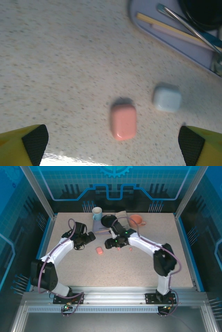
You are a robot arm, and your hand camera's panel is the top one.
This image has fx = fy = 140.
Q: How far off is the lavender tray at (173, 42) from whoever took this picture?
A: 26.9 centimetres
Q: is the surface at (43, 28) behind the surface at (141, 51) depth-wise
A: Nope
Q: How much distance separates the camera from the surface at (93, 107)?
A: 22.0 centimetres
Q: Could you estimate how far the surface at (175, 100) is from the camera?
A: 25.4 centimetres
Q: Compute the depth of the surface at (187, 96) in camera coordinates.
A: 29.2 centimetres
